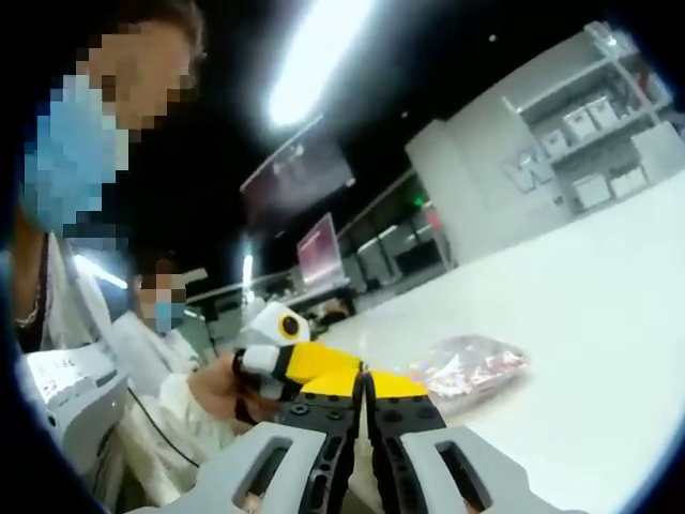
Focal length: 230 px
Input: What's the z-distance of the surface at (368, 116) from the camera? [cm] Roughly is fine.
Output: 238 cm
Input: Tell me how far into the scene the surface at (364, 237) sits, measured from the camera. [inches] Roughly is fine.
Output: 188 in
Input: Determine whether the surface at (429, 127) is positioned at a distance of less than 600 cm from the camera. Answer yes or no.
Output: Yes
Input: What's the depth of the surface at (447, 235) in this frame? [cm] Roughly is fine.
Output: 294 cm
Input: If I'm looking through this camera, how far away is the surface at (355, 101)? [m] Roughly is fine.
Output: 2.09 m
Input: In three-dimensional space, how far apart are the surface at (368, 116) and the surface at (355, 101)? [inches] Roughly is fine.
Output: 13 in
